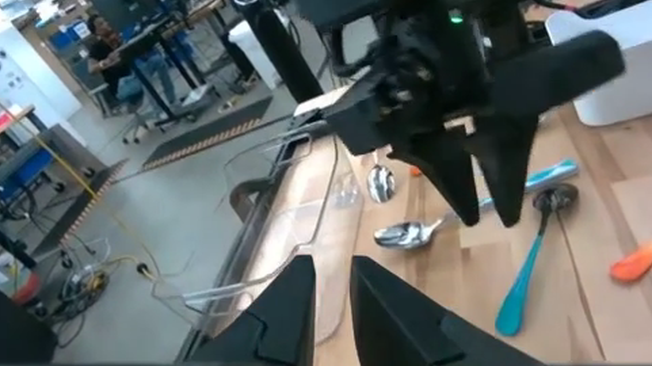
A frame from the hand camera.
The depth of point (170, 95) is 15.6 ft.
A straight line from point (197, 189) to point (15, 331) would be 4.7 ft long.
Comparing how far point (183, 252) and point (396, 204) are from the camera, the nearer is point (396, 204).
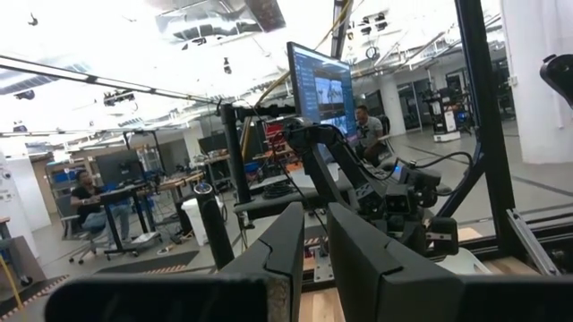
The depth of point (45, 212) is 16.3 ft.
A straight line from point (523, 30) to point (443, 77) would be 6.5 ft long.
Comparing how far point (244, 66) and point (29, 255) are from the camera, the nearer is point (29, 255).
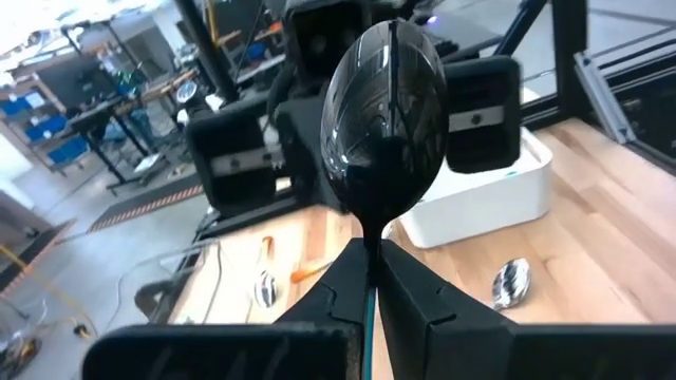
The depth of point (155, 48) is 15.0 ft.
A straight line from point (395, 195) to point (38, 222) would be 17.5 ft long.
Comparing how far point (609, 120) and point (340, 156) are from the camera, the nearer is point (340, 156).
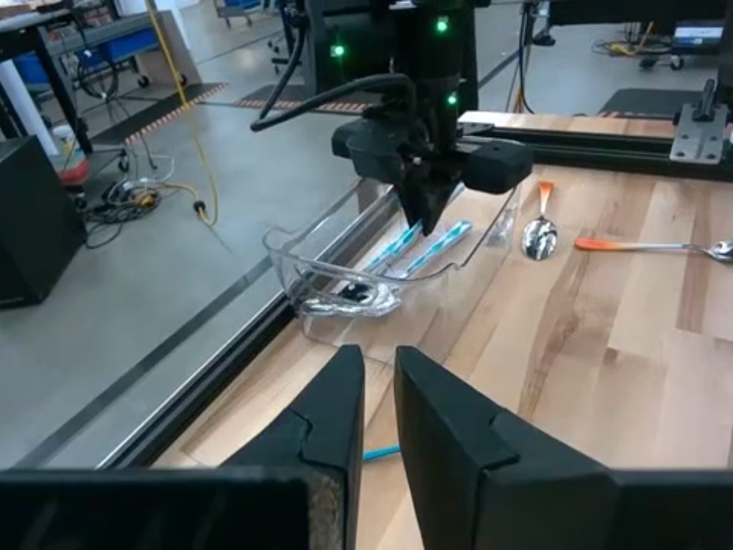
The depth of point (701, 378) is 1.3 ft.
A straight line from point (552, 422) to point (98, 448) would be 4.9 ft long.
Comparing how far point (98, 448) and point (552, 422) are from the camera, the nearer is point (552, 422).
